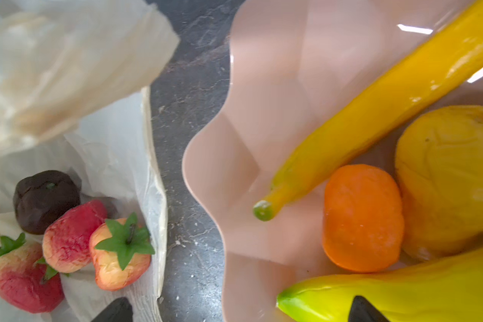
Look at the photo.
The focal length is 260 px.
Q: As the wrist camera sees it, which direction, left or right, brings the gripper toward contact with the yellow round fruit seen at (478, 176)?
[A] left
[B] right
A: B
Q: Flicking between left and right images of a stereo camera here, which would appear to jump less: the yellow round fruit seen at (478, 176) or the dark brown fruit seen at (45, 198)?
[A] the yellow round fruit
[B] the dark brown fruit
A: B
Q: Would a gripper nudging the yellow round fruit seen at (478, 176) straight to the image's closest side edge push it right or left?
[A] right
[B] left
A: A
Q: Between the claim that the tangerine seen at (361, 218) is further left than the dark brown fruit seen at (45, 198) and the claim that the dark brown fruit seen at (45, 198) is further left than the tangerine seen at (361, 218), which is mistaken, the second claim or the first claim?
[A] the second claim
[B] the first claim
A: B
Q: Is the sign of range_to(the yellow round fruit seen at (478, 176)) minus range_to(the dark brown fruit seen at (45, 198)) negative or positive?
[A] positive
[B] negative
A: B
